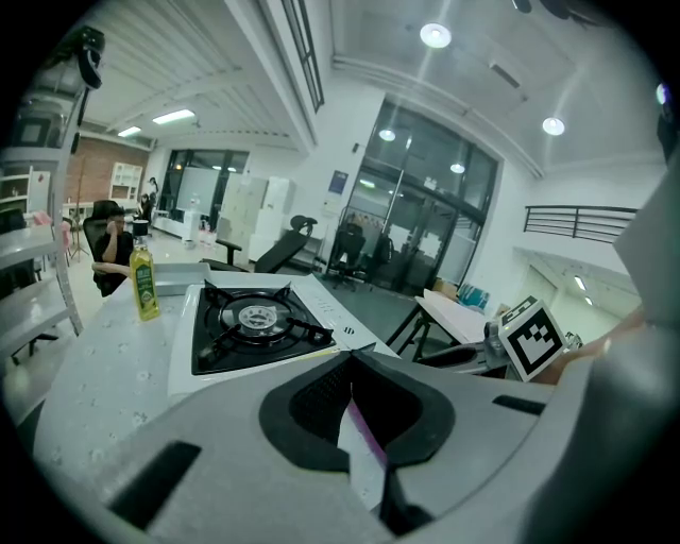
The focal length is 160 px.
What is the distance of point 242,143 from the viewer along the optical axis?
2.700 metres

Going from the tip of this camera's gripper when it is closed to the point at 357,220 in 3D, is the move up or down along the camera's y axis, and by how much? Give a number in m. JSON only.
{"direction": "up", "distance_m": 1.134}

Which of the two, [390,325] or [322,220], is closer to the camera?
[390,325]

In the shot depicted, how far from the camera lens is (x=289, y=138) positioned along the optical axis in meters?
2.673

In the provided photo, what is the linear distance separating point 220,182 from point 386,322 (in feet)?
16.092

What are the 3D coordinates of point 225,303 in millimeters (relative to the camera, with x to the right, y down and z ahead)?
(-220, 56, 251)

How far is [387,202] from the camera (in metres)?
3.273

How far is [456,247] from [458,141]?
282.9cm

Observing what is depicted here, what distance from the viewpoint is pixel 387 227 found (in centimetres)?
340.9

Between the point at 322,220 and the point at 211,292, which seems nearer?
the point at 211,292

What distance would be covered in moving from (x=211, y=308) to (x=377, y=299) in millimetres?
2971

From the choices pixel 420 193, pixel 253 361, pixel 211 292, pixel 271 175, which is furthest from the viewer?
pixel 420 193

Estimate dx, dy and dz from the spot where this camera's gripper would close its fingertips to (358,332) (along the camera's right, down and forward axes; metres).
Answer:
(0.016, 0.066, 0.202)

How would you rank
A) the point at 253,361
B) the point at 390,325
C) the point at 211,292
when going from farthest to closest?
the point at 390,325 → the point at 211,292 → the point at 253,361

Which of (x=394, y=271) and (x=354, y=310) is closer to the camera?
(x=354, y=310)

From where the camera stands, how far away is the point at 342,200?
10.055 ft

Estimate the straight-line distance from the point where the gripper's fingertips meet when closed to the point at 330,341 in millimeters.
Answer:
166

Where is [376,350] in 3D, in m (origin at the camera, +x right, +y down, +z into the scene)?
(0.078, 0.201, 0.390)

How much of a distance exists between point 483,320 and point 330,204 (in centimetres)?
303.9

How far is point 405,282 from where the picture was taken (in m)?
3.750

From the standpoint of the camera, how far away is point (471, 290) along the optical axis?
263.2 cm

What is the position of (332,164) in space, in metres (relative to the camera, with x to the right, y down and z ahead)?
(-0.293, -2.198, 2.886)

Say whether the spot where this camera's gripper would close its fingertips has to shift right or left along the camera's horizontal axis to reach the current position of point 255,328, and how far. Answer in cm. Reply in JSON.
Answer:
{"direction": "left", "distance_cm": 15.4}

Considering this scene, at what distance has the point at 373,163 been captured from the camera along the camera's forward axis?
304.7cm

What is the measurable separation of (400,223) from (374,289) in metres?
1.582

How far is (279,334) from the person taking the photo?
0.235 m

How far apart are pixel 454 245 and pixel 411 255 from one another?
1241 millimetres
